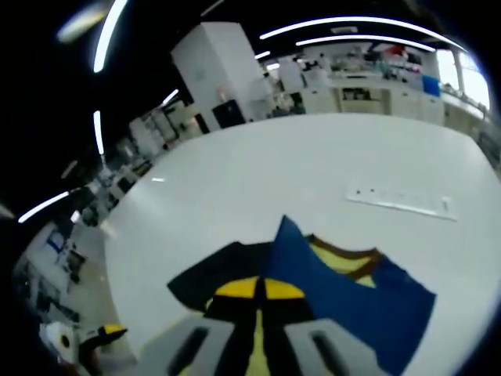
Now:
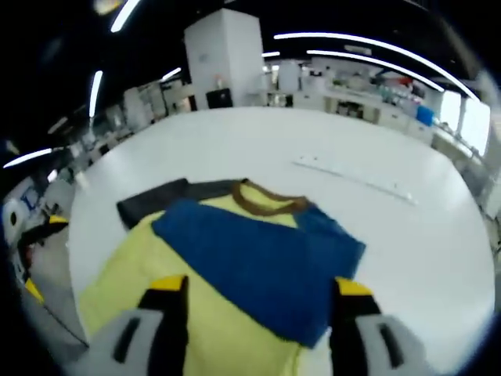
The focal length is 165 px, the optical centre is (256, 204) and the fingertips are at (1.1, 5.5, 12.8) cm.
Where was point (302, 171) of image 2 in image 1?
[356, 208]
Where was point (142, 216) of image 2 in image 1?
[206, 297]
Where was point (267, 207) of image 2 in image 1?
[347, 271]
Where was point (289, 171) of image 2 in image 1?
[342, 209]
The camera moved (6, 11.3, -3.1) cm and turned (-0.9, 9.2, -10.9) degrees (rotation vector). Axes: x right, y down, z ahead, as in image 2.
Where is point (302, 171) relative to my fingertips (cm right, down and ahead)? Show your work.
Same point in image 1: (356, 208)
Lens distortion: too large to triangulate
Depth ≈ 34.1 cm
Right of the camera ≈ 9.8 cm
Down from the camera ≈ -7.2 cm
Offset = (right, down, depth) − fingertips = (9.8, -7.2, 34.1) − (1.1, 5.5, 12.8) = (8.7, -12.7, 21.3) cm
Between the fingers? no
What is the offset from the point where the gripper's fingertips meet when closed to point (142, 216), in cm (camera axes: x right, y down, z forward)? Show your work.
Same point in image 1: (206, 297)
Lens distortion: too large to triangulate
Depth ≈ 25.8 cm
Right of the camera ≈ -21.6 cm
Down from the camera ≈ 2.3 cm
Offset = (right, down, depth) − fingertips = (-21.6, 2.3, 25.8) − (1.1, 5.5, 12.8) = (-22.7, -3.2, 13.0) cm
Between the fingers? no
